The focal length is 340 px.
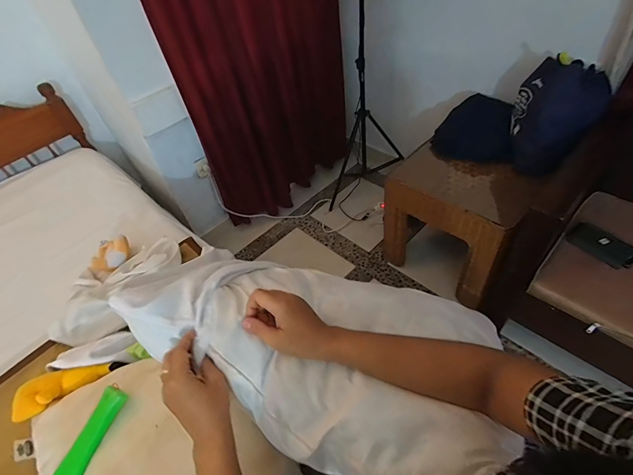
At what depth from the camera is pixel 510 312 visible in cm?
107.0

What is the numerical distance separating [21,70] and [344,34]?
4.366 feet

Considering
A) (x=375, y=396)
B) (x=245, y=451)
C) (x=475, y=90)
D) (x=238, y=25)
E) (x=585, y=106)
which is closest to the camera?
(x=375, y=396)

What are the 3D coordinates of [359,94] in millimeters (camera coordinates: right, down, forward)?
(207, -686, 1642)

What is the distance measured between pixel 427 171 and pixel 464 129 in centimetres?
27.7

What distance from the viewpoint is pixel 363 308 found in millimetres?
552

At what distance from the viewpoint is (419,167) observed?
4.316 feet

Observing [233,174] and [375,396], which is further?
[233,174]

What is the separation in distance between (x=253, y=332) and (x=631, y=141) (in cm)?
121.8

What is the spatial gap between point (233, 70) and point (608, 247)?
139.9 cm

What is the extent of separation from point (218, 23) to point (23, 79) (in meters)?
0.814

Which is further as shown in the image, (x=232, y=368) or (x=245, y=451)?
(x=245, y=451)

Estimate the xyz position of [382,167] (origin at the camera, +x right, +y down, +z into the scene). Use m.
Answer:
(0.380, -0.403, 1.963)

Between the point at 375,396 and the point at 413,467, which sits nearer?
the point at 413,467

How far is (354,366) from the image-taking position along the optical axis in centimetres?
45.2

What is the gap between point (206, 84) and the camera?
4.418 feet

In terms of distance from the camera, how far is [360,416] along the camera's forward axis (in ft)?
1.379

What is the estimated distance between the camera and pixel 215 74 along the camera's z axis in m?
1.325

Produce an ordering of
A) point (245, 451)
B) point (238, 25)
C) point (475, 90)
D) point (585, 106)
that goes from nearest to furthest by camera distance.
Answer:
1. point (245, 451)
2. point (585, 106)
3. point (238, 25)
4. point (475, 90)

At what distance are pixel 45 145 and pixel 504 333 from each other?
6.609ft

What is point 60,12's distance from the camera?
3.490 ft

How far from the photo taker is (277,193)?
1.782 metres

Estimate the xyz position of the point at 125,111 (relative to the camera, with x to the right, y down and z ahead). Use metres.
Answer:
(-0.711, -0.468, 1.277)
